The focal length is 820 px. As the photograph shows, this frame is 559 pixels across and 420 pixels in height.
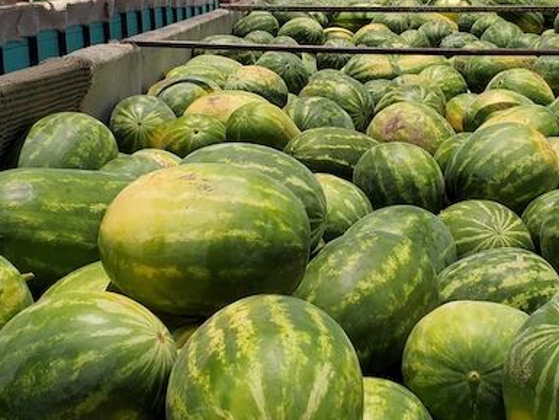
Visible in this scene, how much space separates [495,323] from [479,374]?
0.17 metres

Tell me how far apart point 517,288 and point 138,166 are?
1503 mm

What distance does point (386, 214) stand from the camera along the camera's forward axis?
9.71 feet

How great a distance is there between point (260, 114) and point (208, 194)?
5.87 ft

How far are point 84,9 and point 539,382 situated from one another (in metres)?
5.03

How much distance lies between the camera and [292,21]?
789 centimetres

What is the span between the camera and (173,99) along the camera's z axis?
4.86 metres

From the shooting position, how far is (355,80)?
5493mm

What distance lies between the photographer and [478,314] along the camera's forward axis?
7.53 feet

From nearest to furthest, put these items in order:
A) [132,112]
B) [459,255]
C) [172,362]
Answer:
[172,362], [459,255], [132,112]

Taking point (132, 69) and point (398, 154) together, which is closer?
point (398, 154)

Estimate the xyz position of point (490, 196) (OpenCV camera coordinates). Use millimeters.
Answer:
(909, -56, 3505)

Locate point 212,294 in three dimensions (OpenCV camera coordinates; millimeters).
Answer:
(-170, 215, 2130)

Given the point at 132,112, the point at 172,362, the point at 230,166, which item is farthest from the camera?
the point at 132,112

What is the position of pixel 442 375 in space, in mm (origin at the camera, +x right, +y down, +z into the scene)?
(438, 446, 2202)

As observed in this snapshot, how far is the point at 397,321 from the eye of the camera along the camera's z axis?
92.1 inches

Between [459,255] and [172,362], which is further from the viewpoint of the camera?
[459,255]

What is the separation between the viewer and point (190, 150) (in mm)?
3875

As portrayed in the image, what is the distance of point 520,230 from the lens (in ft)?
10.4

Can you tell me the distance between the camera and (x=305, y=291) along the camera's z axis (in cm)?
234

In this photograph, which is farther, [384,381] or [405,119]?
[405,119]

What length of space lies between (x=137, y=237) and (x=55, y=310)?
0.87 feet

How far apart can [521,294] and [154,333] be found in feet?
3.99
